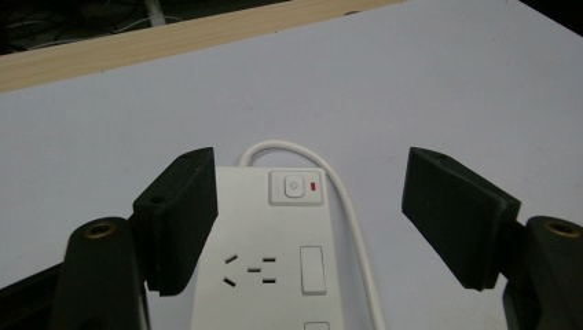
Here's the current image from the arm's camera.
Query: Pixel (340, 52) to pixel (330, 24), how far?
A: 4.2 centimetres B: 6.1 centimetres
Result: B
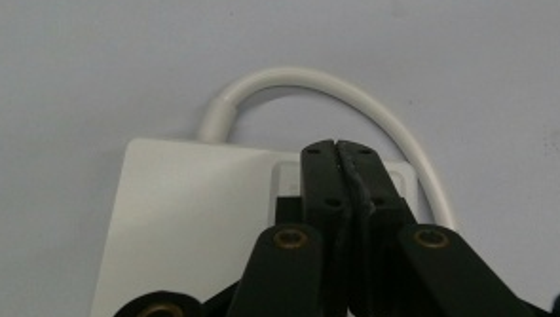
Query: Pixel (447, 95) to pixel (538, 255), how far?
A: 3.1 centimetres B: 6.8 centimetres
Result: B
